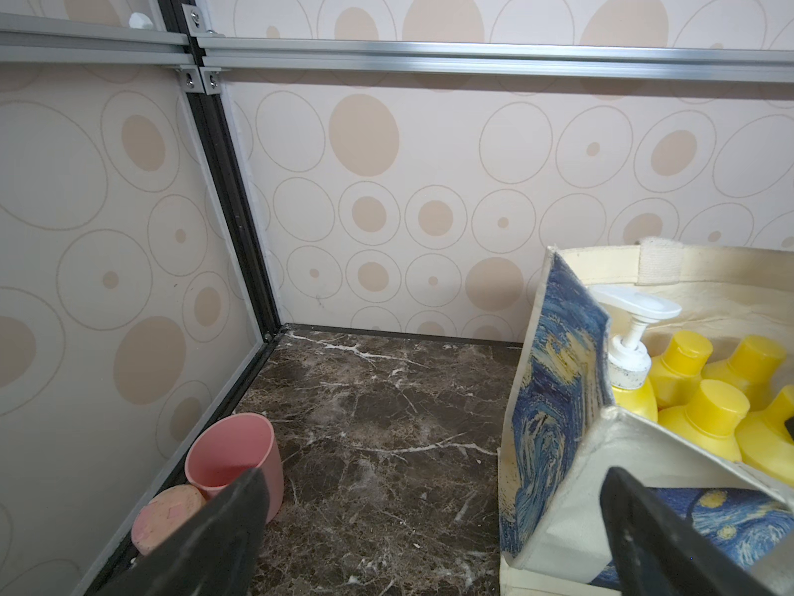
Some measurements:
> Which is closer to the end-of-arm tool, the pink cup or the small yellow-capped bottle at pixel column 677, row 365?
The small yellow-capped bottle.
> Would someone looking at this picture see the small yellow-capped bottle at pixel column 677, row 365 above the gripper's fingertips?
Yes.
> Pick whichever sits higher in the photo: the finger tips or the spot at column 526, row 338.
The spot at column 526, row 338.
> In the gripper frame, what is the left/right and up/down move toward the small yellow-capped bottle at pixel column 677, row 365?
0.197 m to the right and 0.079 m down.
